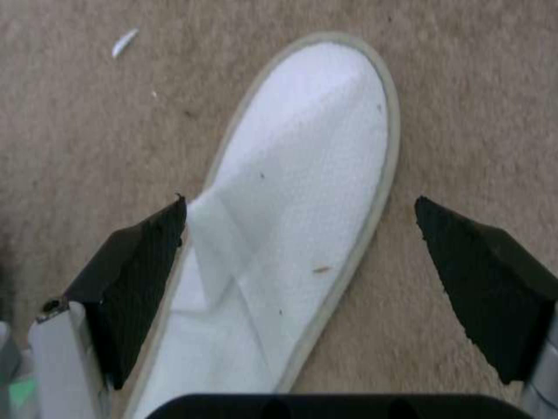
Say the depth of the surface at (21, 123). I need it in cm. 26.2 cm.
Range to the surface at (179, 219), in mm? It's roughly 116 mm from the lens.
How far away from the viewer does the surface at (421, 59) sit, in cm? That's 18.4 cm.
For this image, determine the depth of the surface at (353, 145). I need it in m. The camera is 0.162 m from the surface at (353, 145).
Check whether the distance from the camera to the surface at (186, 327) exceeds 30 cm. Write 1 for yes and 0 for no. 0
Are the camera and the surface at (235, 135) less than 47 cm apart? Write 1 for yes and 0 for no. 1
